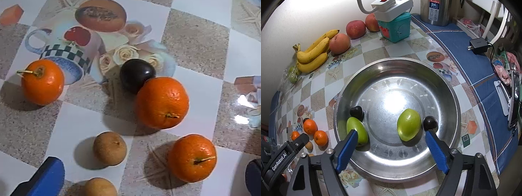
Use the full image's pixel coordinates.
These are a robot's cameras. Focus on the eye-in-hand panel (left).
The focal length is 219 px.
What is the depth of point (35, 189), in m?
0.077
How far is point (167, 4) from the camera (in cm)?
21.7
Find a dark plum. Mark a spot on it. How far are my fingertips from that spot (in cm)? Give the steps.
Where the fingertips would meet: pixel (152, 151), depth ≈ 13.1 cm
Dark plum: pixel (137, 75), depth ≈ 16.9 cm
Ahead = object depth - fingertip depth = 16.9 - 13.1 = 3.8 cm
Right of the fingertips ≈ -1.2 cm
Down from the fingertips ≈ -4.9 cm
Distance = sqrt(ahead^2 + right^2 + down^2) = sqrt(3.8^2 + (-1.2)^2 + (-4.9)^2) = 6.3 cm
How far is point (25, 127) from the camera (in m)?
0.165
